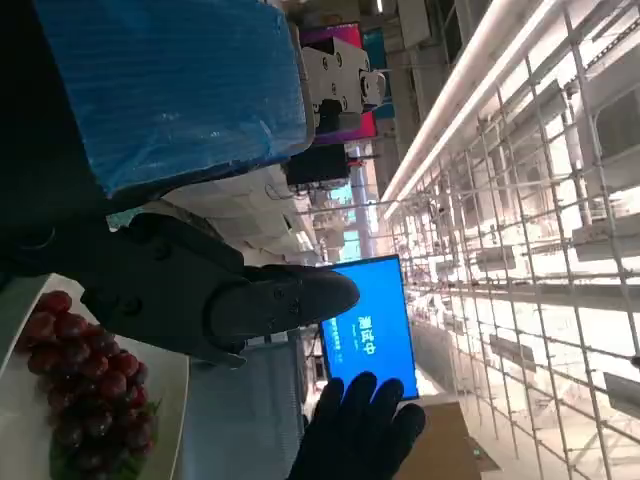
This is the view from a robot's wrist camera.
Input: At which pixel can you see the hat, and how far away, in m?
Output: not visible
Input: Between the grapes at (84, 384) and the spot at (231, 447), how far is it? No need to be exact.
Output: 1.4 m
Input: The spot at (242, 382) vs the spot at (164, 400): how much deeper into the scene is the first? No need to be exact.
Output: 1.1 m
Input: Work out how far the spot at (379, 327) is from the camera's viewpoint. No need to be exact.
Output: 1.5 m
